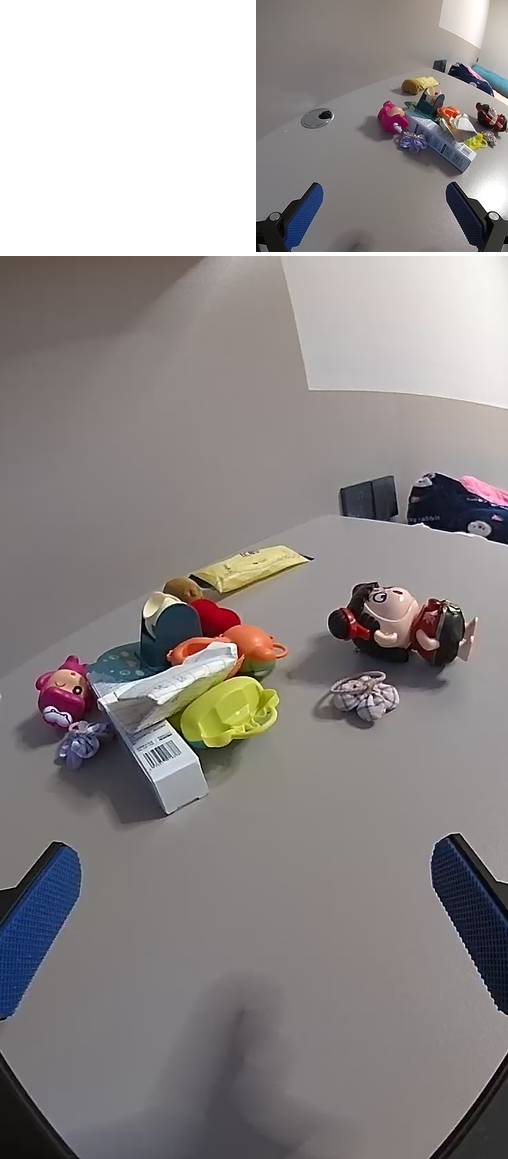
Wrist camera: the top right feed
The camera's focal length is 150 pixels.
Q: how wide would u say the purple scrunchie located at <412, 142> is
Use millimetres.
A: 28 mm.
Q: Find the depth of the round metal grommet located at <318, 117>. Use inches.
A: 10.4 in.
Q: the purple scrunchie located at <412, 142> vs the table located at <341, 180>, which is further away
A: The purple scrunchie.
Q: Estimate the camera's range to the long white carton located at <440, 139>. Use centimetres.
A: 21.9 cm.
